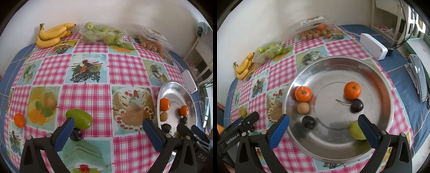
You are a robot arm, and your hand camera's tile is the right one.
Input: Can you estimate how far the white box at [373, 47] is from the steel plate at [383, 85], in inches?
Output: As the crow flies, the steel plate at [383, 85] to the white box at [373, 47] is 5.7 inches.
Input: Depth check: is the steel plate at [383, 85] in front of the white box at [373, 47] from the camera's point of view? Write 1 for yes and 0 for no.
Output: 1
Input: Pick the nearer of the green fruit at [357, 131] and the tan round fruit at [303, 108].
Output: Between the green fruit at [357, 131] and the tan round fruit at [303, 108], the one closer to the camera is the green fruit.
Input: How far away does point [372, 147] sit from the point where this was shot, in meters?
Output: The estimated depth of point [372, 147] from the camera is 0.058 meters.
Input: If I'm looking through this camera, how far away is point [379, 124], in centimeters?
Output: The range from the camera to point [379, 124] is 12.5 centimeters.
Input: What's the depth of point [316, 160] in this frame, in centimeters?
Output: Point [316, 160] appears at a camera distance of 12.5 centimeters.
